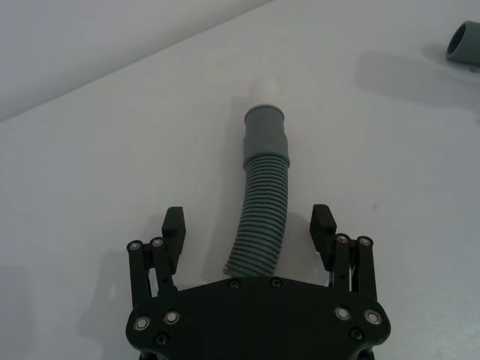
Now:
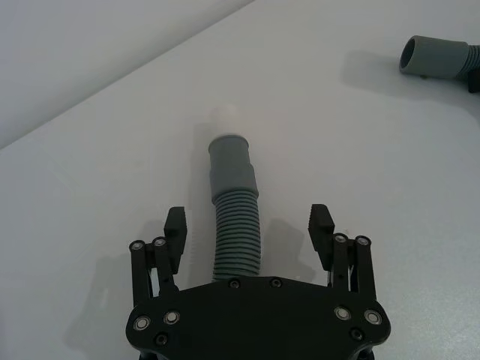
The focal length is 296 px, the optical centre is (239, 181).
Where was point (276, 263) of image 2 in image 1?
[297, 232]
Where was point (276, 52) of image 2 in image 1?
[321, 45]
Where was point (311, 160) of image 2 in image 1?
[343, 145]
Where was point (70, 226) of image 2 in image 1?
[114, 172]
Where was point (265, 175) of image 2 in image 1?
[296, 153]
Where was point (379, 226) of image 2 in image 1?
[405, 215]
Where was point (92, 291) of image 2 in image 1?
[126, 229]
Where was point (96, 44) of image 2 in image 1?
[155, 22]
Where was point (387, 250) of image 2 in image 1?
[409, 238]
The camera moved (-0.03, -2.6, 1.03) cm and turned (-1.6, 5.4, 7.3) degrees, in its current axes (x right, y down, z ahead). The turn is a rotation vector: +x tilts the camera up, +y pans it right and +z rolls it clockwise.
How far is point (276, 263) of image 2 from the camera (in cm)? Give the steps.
In image 1: (297, 232)
Lens distortion: small
Without the rotation = (297, 232) rotated by (1.6, -5.4, -7.3) degrees = (274, 217)
Parallax in y = 217 − 263 = -46 px
Pixels from centre = 217 − 181 = 36 px
Depth = (focal length × move down − pixels from centre × move ahead) / parallax = (296 × (-2.6) − 36 × 1.03) / (-46) = (-769.6 − 37.08) / (-46) = -806.68 / (-46) = 17.5 cm
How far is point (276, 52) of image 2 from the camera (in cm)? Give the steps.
In image 1: (321, 45)
Lens distortion: small
Without the rotation = (321, 45) rotated by (1.6, -5.4, -7.3) degrees = (274, 30)
Parallax in y = 30 − 52 = -22 px
Pixels from centre = 30 − 181 = -151 px
Depth = (focal length × move down − pixels from centre × move ahead) / parallax = (296 × (-2.6) − (-151) × 1.03) / (-22) = (-769.6 − (-155.53)) / (-22) = -614.07 / (-22) = 27.9 cm
